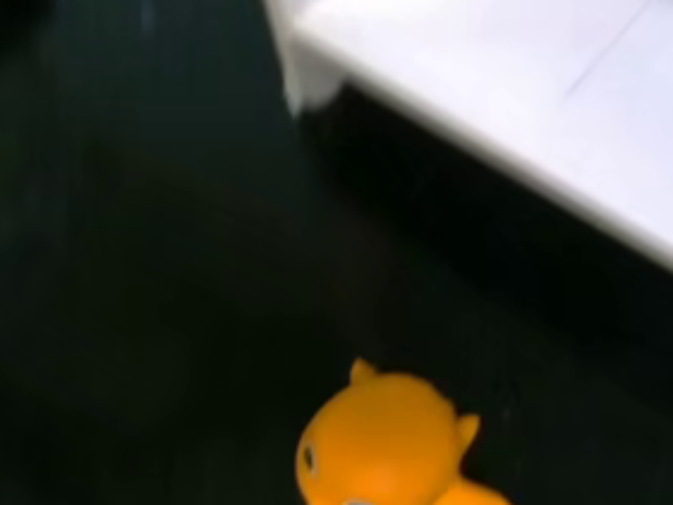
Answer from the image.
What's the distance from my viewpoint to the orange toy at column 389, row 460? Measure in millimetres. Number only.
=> 288
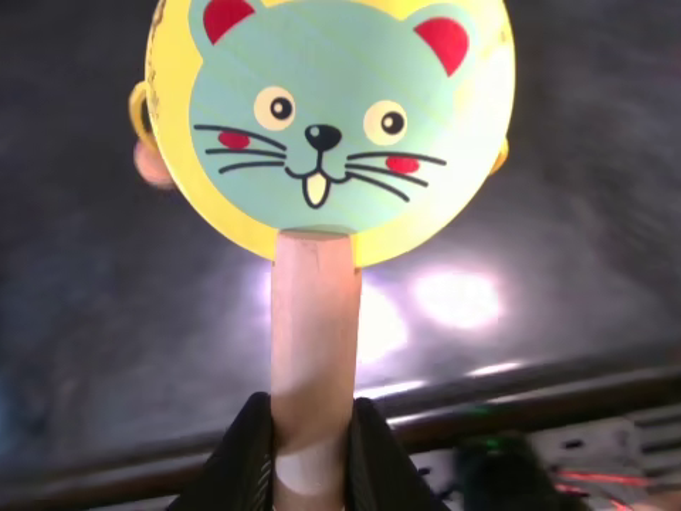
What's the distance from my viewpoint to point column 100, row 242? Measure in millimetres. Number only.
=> 320
